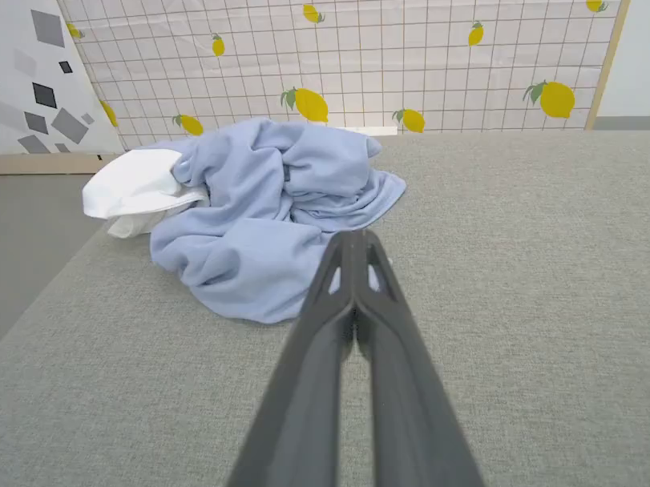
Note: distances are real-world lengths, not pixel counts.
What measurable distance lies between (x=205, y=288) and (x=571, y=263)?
10.08 inches

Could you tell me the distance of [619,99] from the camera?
99.1 cm

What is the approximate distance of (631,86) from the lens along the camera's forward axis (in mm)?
964

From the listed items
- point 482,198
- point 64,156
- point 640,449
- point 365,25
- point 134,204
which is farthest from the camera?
point 64,156

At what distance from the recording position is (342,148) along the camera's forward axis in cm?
28.9

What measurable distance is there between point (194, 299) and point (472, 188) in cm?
25.5

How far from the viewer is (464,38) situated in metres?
0.807

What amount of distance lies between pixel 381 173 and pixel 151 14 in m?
0.821

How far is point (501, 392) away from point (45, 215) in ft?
4.098

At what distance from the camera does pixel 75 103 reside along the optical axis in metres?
1.048

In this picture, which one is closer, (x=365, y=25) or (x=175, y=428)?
(x=175, y=428)

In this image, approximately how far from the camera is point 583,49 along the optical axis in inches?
30.80

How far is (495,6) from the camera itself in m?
0.758

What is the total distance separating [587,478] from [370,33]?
2.844 ft

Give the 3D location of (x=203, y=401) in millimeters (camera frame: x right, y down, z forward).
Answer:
(-71, 93, 238)

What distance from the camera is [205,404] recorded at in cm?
23.6

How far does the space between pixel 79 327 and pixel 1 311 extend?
29.63 inches

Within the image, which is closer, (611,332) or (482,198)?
(611,332)

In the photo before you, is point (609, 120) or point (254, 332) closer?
point (254, 332)

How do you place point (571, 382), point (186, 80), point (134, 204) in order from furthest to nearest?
1. point (186, 80)
2. point (134, 204)
3. point (571, 382)

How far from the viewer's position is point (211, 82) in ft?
3.143

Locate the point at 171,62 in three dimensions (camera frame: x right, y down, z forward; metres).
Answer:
(-0.377, -0.444, 0.935)

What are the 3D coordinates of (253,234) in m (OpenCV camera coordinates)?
(-0.045, -0.006, 0.252)
